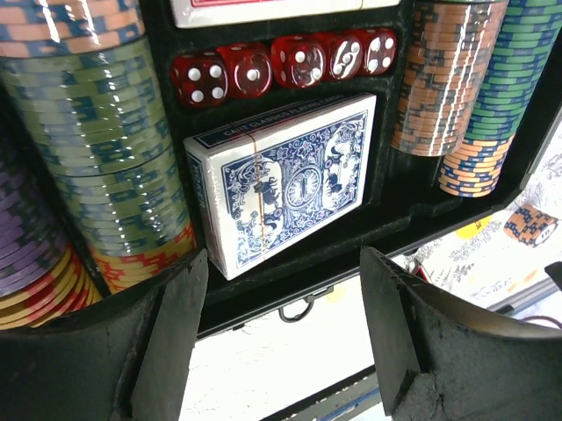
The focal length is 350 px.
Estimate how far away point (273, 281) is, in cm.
17.6
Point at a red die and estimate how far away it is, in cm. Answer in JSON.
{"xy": [297, 56], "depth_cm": 13.2}
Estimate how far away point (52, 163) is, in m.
0.10
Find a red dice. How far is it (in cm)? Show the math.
Pixel: (199, 79)
Edge pixels: (195, 54), (203, 107)
Size in pixels = √((203 - 195)² + (107 - 54)²) = 54 px
Actual size ≈ 1.8 cm
Depth = focal length × actual size / size in pixels = 350 × 1.8 / 54 = 11.7 cm
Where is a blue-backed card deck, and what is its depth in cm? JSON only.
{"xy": [277, 173], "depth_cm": 14.6}
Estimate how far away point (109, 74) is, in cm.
8.8
